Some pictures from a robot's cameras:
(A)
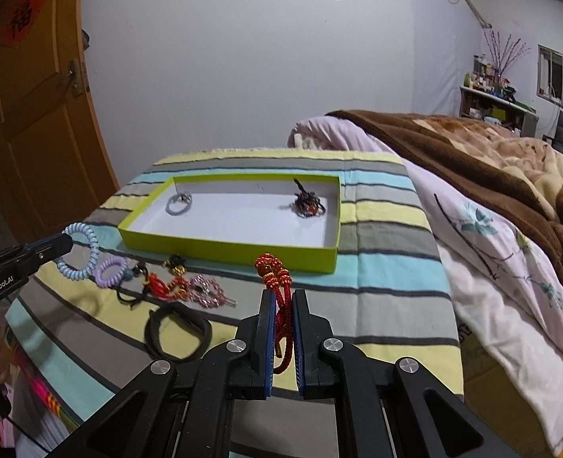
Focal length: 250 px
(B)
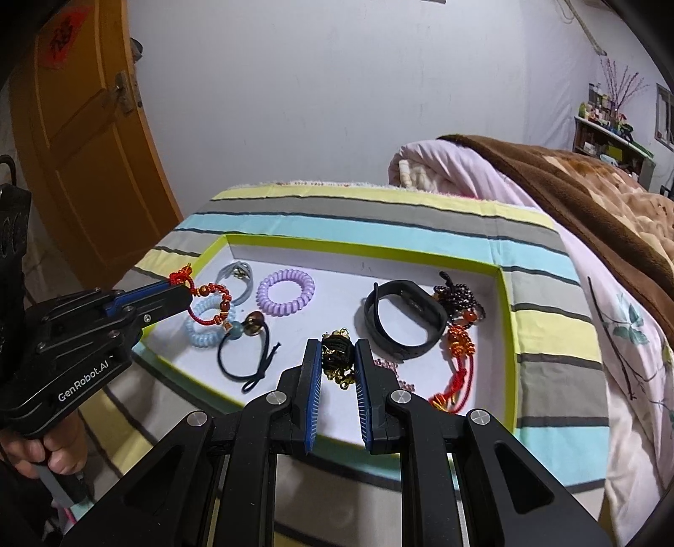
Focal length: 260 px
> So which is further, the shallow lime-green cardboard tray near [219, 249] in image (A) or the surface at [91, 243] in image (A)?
shallow lime-green cardboard tray near [219, 249] in image (A)
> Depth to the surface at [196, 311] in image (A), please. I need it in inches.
8
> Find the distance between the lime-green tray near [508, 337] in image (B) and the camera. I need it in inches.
6
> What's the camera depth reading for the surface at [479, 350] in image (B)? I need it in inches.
7
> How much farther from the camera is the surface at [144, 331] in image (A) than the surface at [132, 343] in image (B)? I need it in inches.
3
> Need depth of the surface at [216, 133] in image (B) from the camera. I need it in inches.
40
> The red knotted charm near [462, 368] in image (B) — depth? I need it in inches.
6
